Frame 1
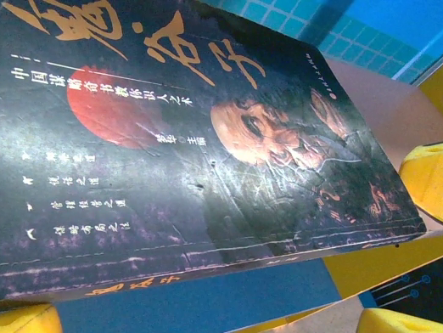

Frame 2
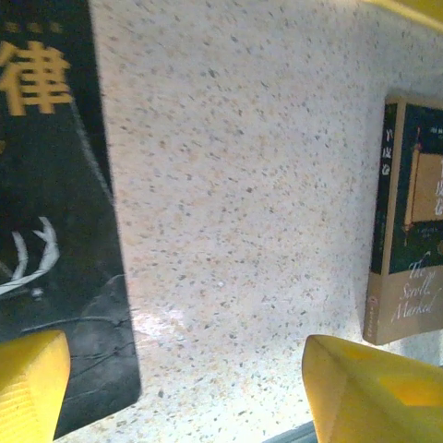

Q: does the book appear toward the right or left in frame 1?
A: left
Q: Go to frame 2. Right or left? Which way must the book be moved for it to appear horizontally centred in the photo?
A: left
